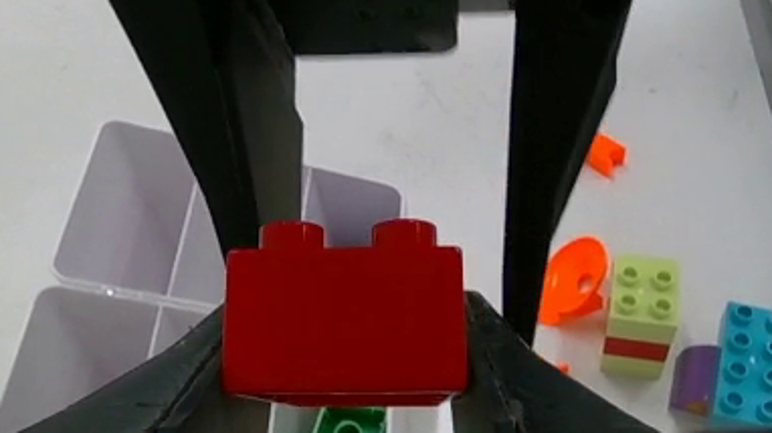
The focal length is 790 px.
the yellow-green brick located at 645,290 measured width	31 mm
